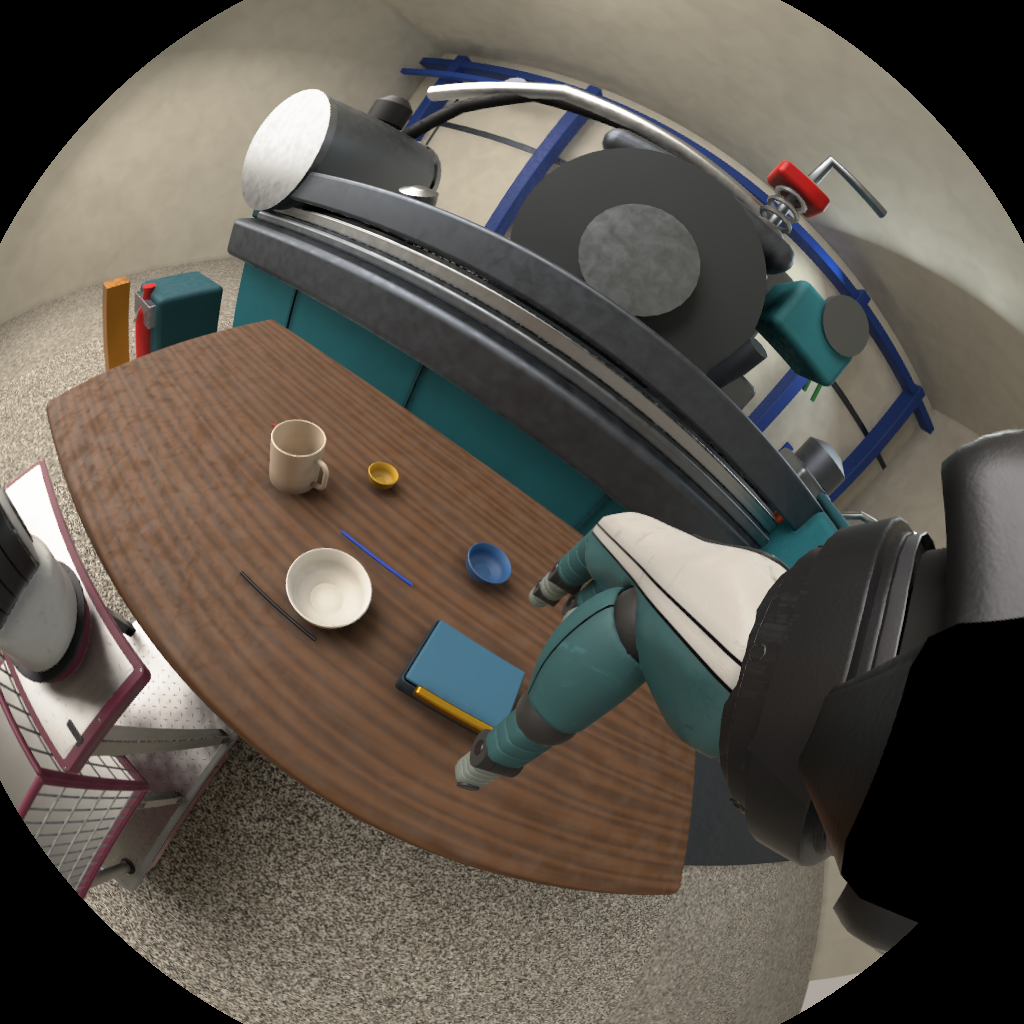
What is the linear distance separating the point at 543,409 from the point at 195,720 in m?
1.51

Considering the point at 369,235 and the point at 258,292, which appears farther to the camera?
the point at 258,292

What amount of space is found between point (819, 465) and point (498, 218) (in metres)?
4.44

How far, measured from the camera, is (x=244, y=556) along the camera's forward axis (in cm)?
46.5

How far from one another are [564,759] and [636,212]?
168.0cm

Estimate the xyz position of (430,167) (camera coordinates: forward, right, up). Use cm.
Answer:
(139.0, -51.6, 218.0)

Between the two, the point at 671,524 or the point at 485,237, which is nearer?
the point at 485,237

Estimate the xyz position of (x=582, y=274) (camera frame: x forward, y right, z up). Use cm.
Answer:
(112.5, 27.5, 92.8)

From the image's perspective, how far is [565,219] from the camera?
1.06 meters

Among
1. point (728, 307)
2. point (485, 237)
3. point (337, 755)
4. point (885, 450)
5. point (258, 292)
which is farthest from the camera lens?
point (885, 450)

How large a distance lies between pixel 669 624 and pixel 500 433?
1.32 meters

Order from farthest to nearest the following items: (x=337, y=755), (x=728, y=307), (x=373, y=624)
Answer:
(x=728, y=307), (x=373, y=624), (x=337, y=755)

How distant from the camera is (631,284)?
1.09 m

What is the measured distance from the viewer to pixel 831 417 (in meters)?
3.50

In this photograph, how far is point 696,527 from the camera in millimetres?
1171

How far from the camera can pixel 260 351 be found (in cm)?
80.4

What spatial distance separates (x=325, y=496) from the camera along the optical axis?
64.1 centimetres

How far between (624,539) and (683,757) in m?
0.88

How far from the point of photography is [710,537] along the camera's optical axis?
1171 millimetres

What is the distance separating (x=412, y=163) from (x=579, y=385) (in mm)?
1799

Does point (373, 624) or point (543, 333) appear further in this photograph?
point (543, 333)

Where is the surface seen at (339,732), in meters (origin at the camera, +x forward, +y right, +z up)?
(0.384, -0.245, -0.313)

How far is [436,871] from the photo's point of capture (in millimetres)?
723
